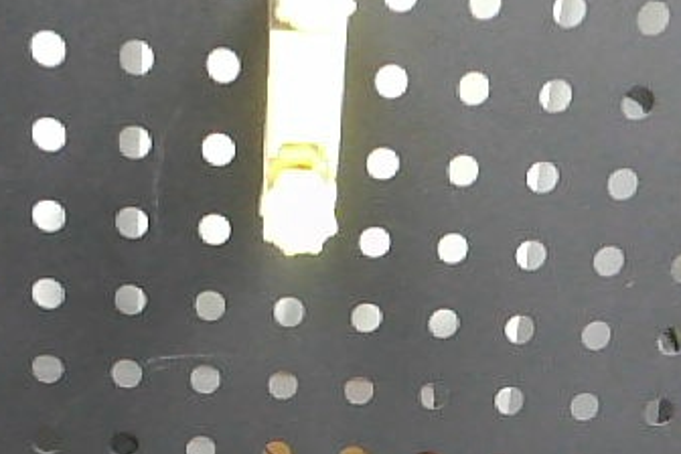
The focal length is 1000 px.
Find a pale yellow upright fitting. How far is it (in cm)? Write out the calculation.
Pixel: (305, 94)
Opposite edges: (266, 98), (343, 101)
Size in pixels = √((343 − 266)² + (101 − 98)²) = 77 px
Real size ≈ 1.4 cm
Depth = focal length × real size / size in pixels = 1000 × 1.4 / 77 = 18.2 cm
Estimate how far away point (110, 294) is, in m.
0.203
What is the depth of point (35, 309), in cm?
20.3
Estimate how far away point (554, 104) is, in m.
0.195
